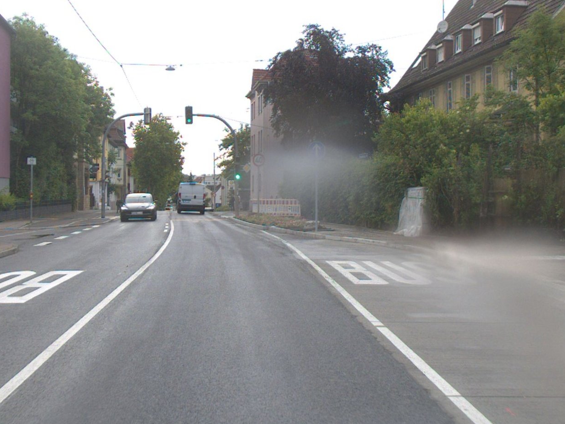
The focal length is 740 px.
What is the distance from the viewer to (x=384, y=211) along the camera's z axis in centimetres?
2734

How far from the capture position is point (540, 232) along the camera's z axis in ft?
64.2

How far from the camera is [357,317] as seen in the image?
355 inches

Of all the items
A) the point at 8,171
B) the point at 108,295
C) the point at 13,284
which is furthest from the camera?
the point at 8,171

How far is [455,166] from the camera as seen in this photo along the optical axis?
73.9 ft

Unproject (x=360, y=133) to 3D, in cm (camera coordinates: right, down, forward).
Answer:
(471, -451, 4472)

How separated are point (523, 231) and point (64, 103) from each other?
30.4 meters

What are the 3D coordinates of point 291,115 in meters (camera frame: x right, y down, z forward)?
(0.57, -5.74, 46.41)

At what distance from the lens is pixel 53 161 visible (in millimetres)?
48836

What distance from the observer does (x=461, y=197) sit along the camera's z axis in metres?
22.3

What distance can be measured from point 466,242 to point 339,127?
74.4 feet

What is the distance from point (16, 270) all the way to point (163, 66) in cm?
2412

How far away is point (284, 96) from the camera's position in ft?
151

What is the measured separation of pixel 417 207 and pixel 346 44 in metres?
25.3

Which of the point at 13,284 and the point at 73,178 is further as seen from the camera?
the point at 73,178

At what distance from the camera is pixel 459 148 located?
24.3m

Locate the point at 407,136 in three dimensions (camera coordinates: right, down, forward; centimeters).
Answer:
(430, -248, 2563)

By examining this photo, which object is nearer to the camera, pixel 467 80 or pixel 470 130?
pixel 470 130

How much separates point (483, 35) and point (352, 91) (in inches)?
367

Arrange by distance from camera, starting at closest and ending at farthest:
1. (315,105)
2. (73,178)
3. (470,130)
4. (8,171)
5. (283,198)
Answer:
(470,130), (8,171), (315,105), (283,198), (73,178)

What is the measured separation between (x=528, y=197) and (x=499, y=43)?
47.5ft

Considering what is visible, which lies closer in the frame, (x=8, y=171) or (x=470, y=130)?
(x=470, y=130)

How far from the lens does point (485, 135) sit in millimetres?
24667
